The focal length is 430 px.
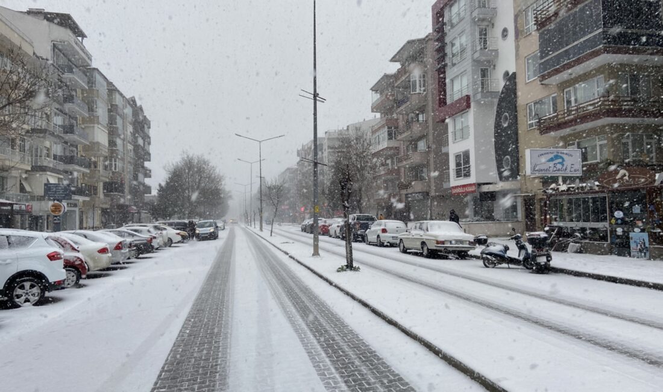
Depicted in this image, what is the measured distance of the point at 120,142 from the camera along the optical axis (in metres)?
59.9

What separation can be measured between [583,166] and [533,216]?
15.4 ft

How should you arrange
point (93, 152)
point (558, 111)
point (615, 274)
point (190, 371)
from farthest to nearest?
point (93, 152) > point (558, 111) > point (615, 274) > point (190, 371)

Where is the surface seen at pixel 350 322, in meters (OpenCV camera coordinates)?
(0.29, 1.94, 6.66)

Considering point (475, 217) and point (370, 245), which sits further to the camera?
point (475, 217)

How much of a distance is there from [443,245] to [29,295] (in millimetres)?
13259

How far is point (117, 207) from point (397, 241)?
147 feet

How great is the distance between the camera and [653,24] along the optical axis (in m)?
19.6

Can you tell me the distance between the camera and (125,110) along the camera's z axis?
63.1 m

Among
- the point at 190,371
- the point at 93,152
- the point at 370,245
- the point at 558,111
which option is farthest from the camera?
the point at 93,152

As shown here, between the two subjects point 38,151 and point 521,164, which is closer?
point 521,164

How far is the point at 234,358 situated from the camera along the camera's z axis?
505 cm

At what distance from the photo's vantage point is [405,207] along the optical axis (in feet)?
152

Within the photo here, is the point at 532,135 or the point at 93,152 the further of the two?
the point at 93,152

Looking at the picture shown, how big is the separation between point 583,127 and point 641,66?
3.61 metres

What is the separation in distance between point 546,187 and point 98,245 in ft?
68.3

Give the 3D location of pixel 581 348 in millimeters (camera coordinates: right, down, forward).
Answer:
(2914, 1775, 5070)

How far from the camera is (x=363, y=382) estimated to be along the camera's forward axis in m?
4.27

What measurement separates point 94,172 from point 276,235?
23514mm

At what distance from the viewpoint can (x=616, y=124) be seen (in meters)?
20.2

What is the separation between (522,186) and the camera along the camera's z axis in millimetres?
26469

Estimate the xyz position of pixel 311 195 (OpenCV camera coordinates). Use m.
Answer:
(-3.36, -0.15, 72.38)

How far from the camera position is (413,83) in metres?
42.2
